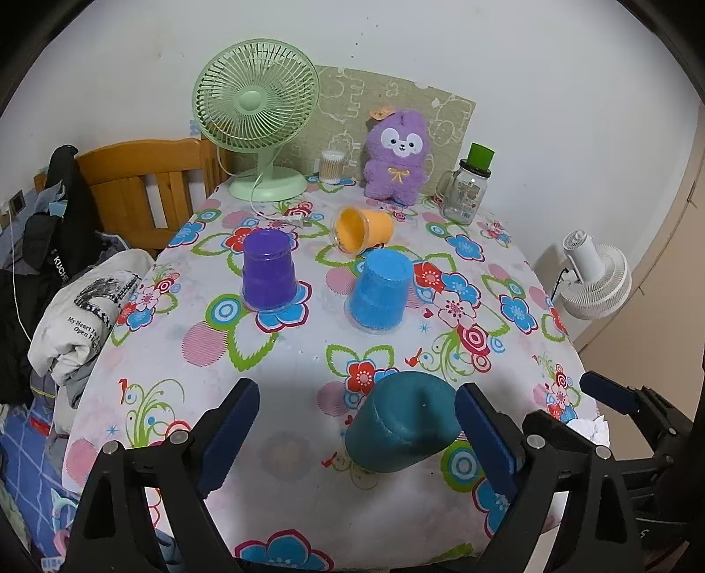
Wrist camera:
real length of the purple cup at pixel 268,267 = 0.09 meters
length estimate for the blue cup at pixel 378,299 = 0.09 meters
the blue cup at pixel 378,299 width (real) = 0.06 meters
the blue cup at pixel 378,299 distance from viewpoint = 0.28 meters
the orange cup at pixel 373,223 depth from viewpoint = 0.38 meters
